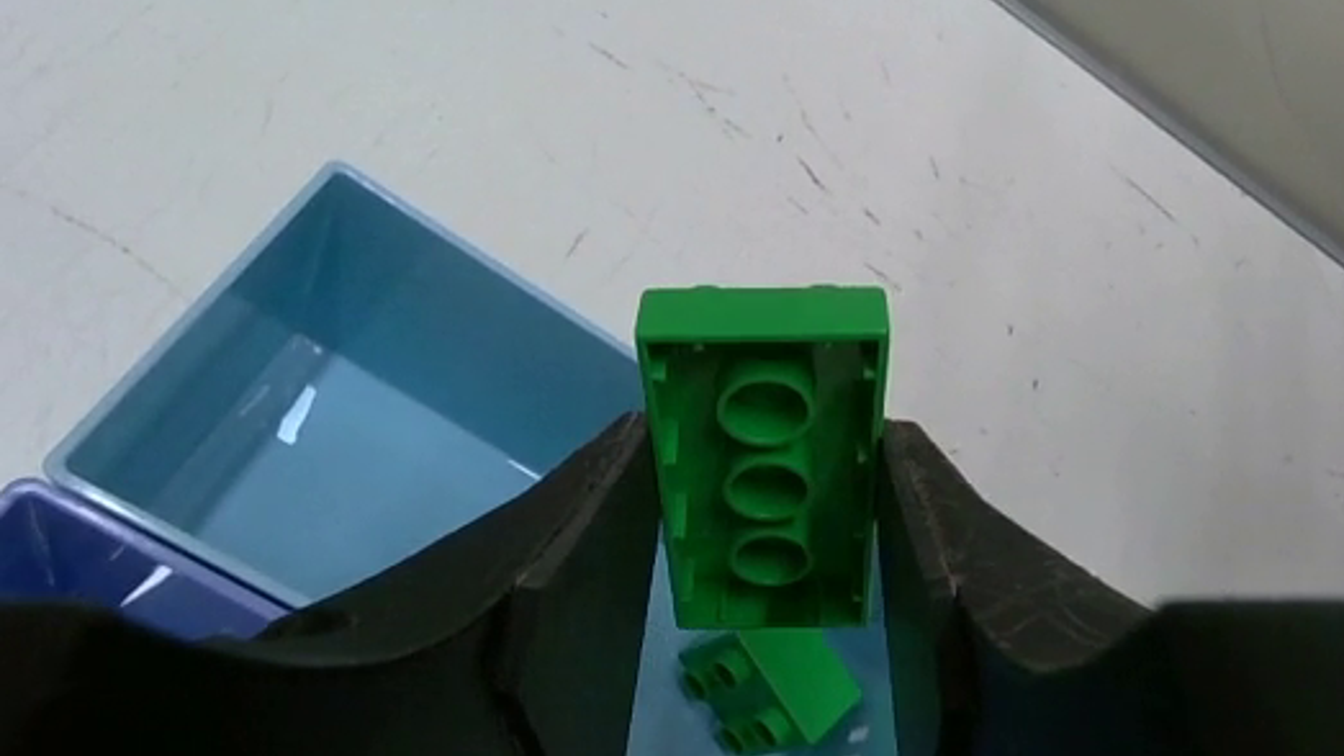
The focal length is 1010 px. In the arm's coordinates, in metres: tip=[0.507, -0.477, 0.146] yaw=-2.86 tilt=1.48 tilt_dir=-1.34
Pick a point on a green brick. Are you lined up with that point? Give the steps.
Green brick: at (764, 448)
Spot straight below the gripper: (766, 442)
Error right in the picture ≈ -0.005 m
Error up in the picture ≈ -0.006 m
Picture right, in the arm's axes = (cos(yaw), sin(yaw)) = (cos(-2.86), sin(-2.86)) = (-0.961, -0.278)
Picture up, in the arm's axes = (-sin(yaw), cos(yaw)) = (0.278, -0.961)
Move = error right × picture right + error up × picture up = -0.005 × (-0.961, -0.278) + (-0.006) × (0.278, -0.961) = (0.003, 0.007) m
Goal = tip + move = (0.507, -0.477) + (0.003, 0.007) = (0.510, -0.470) m
Length of the move = √(0.003² + 0.007²) = 0.008 m
Lined up (within 0.02 m)? 0.008 < 0.02, so yes
